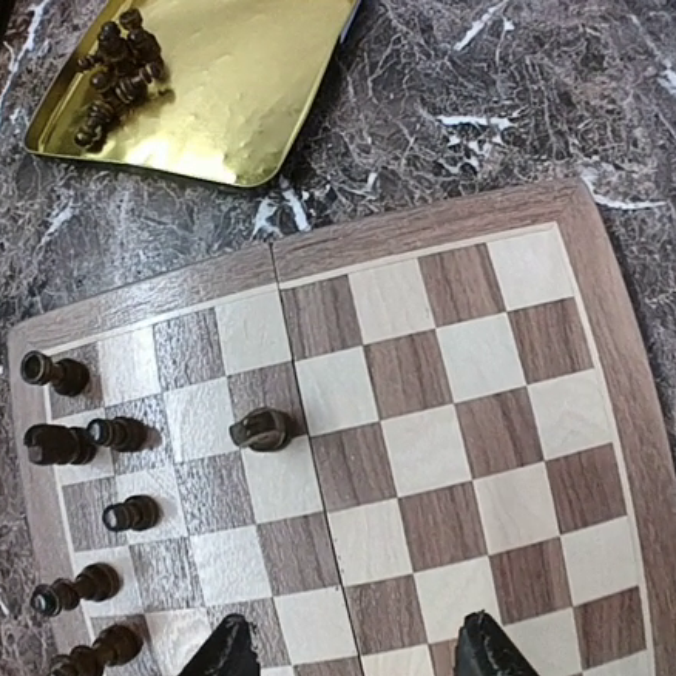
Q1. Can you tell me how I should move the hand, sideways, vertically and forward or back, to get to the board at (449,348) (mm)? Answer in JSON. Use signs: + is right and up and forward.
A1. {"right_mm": 37, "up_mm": 7, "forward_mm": 128}

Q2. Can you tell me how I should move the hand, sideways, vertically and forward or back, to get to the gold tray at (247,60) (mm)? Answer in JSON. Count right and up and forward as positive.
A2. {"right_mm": -63, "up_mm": 135, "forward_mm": 255}

